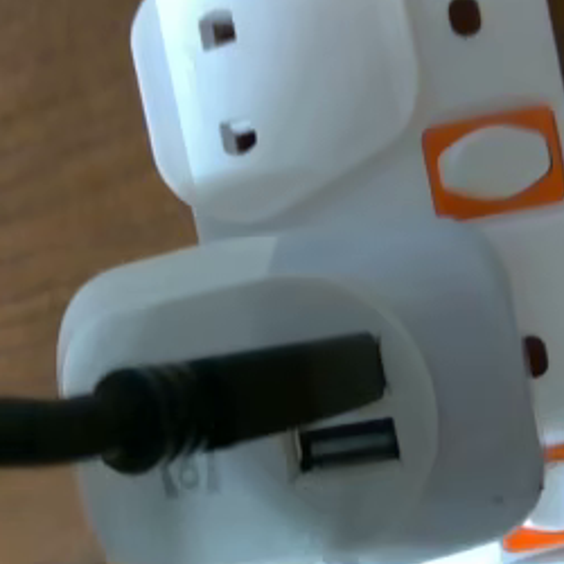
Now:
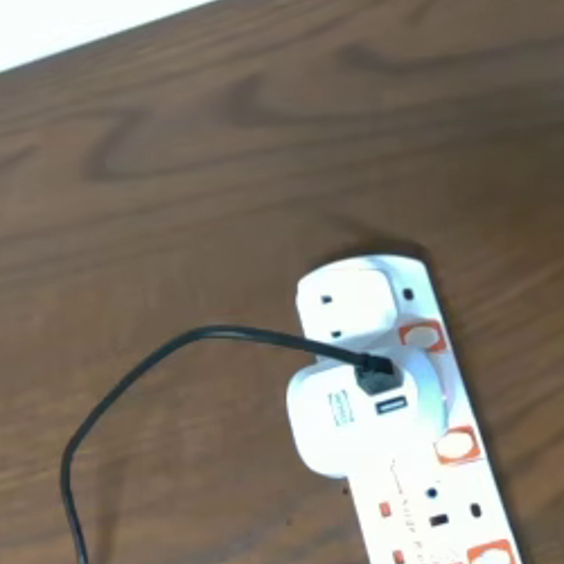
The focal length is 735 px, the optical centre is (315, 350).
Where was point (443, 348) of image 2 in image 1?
[557, 196]
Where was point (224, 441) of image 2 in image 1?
[35, 368]
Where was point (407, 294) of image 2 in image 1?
[461, 16]
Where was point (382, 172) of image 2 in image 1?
out of view
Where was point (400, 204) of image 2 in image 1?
out of view
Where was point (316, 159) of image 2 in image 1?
out of view
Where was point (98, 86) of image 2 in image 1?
out of view
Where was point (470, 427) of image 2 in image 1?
out of view
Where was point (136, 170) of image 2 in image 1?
out of view
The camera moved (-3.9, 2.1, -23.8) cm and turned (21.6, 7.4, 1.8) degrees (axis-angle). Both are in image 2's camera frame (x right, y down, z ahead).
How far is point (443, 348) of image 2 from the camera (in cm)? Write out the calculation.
In image 1: (557, 196)
Lens distortion: small
Corrected for the turn = (557, 196) rotated by (-21.6, -7.4, -1.8) degrees = (453, 471)
Parallax in y = 471 - 348 = 123 px
Pixels from centre = 471 - 350 = 121 px
Depth = (focal length * move down - pixels from centre * move ahead) / parallax = (735 * 2.1 - 121 * (-23.8)) / 123 = (1543.5 - (-2879.8)) / 123 = 4423.3 / 123 = 36.0 cm
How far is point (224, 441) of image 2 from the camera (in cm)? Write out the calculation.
In image 1: (35, 368)
Lens distortion: small
Corrected for the turn = (35, 368) rotated by (-21.6, -7.4, -1.8) degrees = (-108, 686)
Parallax in x = -108 - 224 = -332 px
Pixels from centre = -108 - 315 = -423 px
Depth = (focal length * move right - pixels from centre * move ahead) / parallax = (735 * (-3.9) - (-423) * (-23.8)) / (-332) = (-2866.5 - 10067.4) / (-332) = -12933.9 / (-332) = 39.0 cm
